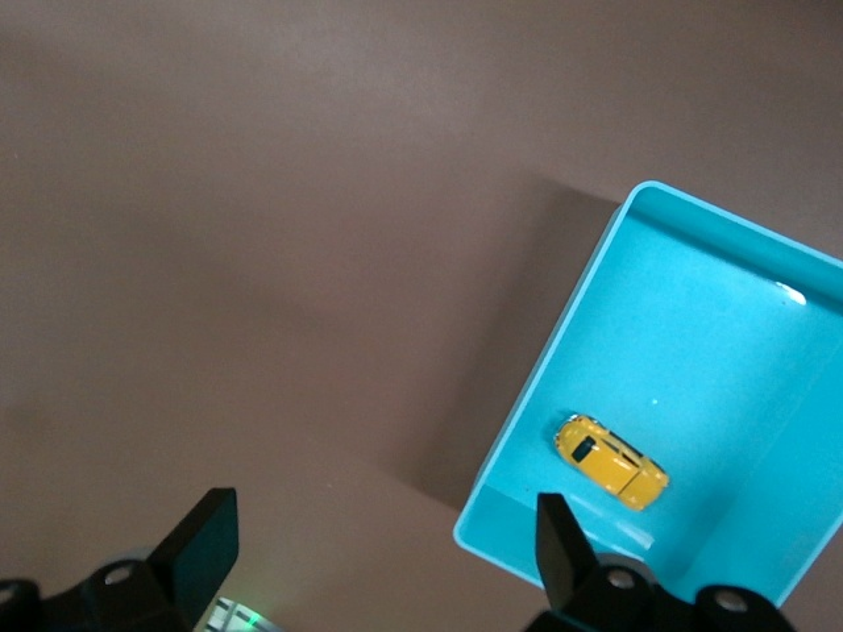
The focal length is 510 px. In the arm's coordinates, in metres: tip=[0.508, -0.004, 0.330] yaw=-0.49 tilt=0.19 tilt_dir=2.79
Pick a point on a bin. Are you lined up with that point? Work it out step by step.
Bin: at (552, 382)
Going straight down, the gripper lands at: (477, 330)
Offset right in the image ~ 0.073 m
Offset up in the image ~ -0.050 m
Image right, in the arm's axes = (cos(yaw), sin(yaw)) = (cos(-0.49), sin(-0.49)) = (0.882, -0.471)
Image up, in the arm's axes = (-sin(yaw), cos(yaw)) = (0.471, 0.882)
Move = offset right * image right + offset up * image up = 0.073 * (0.882, -0.471) + (-0.050) * (0.471, 0.882) = (0.041, -0.078) m
Target = tip + move = (0.508, -0.004) + (0.041, -0.078) = (0.549, -0.082) m
Distance to move = sqrt(0.041**2 + (-0.078)**2) = 0.088 m
Lined up (within 0.02 m)? 0.088 >= 0.02, so no
